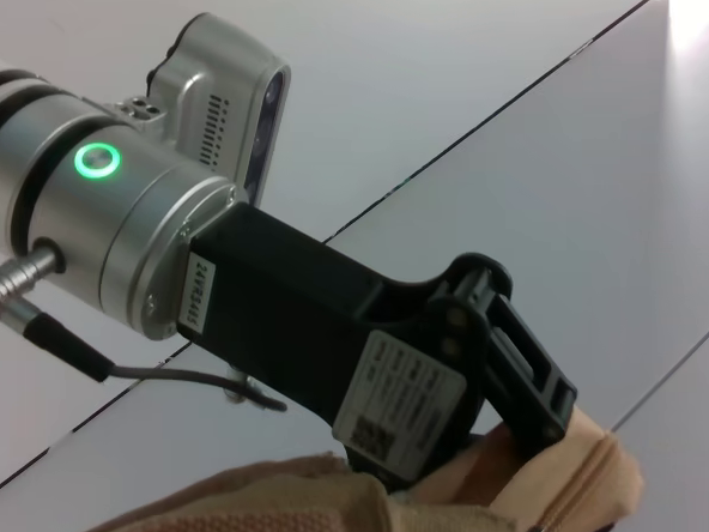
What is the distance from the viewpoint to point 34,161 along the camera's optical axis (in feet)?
0.624

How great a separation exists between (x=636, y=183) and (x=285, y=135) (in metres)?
0.398

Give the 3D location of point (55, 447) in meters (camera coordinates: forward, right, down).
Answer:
(0.780, -0.317, 0.193)

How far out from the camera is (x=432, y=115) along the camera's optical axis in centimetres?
93.8

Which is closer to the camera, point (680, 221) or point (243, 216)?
point (243, 216)

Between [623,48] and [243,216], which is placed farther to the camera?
[623,48]

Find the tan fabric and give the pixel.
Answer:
(303, 512)

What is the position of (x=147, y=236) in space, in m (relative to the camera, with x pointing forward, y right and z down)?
(0.183, -0.052, -0.007)

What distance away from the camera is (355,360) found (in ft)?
0.628

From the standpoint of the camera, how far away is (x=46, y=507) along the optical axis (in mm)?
717

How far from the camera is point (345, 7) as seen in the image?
0.811 meters

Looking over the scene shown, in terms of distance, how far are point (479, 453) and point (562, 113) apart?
0.840 m

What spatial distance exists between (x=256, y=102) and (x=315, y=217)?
671 mm

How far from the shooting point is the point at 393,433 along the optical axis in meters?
0.198

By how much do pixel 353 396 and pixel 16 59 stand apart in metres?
0.610

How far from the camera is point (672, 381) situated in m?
0.613

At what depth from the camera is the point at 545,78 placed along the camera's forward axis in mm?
1036

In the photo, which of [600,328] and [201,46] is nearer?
[201,46]
